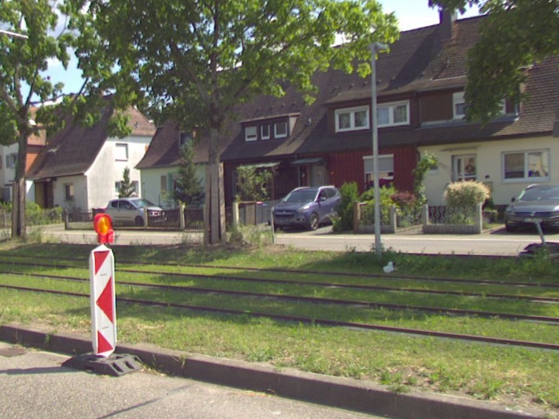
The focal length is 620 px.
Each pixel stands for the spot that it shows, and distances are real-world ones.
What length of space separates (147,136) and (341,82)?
17543 millimetres

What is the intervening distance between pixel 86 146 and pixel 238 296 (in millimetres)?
36447

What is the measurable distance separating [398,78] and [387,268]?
20.9 metres

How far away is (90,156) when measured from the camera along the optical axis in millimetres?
42518

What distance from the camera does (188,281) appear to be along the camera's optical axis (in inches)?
487

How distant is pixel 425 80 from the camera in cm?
3133

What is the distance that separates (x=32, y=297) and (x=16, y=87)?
65.2ft

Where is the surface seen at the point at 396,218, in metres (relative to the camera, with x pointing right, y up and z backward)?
(4.04, -0.30, -23.37)

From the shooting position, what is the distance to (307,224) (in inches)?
1002

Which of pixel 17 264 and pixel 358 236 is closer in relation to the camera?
pixel 17 264

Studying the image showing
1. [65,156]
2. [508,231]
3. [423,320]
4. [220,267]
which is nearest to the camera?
[423,320]

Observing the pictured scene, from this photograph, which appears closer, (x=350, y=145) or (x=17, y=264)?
(x=17, y=264)

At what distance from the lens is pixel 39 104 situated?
2386 centimetres

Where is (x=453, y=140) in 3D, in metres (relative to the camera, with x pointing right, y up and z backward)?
(7.07, 2.80, -27.88)

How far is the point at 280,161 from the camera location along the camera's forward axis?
32.7 m

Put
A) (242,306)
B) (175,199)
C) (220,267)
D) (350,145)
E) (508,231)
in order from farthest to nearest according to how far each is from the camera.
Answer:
(175,199) → (350,145) → (508,231) → (220,267) → (242,306)

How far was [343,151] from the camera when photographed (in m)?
30.6

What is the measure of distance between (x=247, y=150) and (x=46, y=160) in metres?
19.9

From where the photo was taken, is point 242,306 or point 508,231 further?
point 508,231

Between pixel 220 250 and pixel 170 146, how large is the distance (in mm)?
22873

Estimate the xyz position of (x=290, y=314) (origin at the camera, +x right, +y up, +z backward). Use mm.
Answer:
(133, -1378, -8617)

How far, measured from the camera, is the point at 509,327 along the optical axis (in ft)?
25.3

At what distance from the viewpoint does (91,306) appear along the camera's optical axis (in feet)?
31.1
